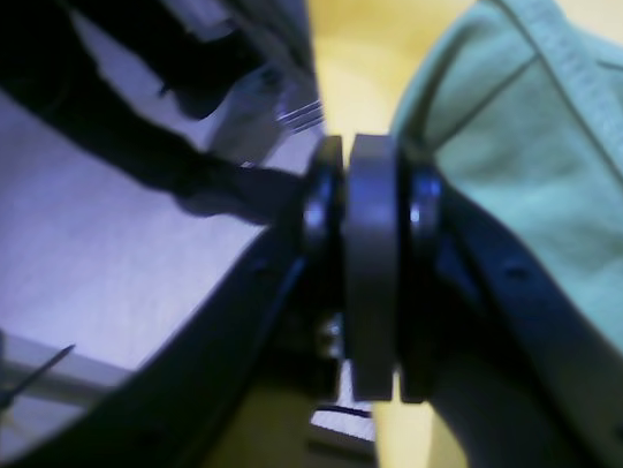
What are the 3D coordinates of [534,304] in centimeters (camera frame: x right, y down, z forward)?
(2.7, 0.8, 7.3)

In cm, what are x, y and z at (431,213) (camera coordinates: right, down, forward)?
(1.8, -0.3, 9.1)

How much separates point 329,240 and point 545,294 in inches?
1.26

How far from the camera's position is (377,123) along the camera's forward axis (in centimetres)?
31.9

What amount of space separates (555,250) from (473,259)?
189 millimetres

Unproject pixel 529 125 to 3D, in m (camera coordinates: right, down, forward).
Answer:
(0.097, -0.048, 0.270)

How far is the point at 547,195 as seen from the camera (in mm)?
261

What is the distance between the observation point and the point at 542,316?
7.2cm

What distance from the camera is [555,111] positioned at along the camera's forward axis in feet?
0.861

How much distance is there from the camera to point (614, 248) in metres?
0.241

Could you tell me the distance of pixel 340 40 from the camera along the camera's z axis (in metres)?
0.356

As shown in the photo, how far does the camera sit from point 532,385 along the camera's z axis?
6.4 cm

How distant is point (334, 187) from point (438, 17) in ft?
0.846

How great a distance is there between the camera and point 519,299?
0.074 metres

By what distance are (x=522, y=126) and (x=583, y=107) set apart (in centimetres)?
2.8

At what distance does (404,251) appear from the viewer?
9.2 centimetres
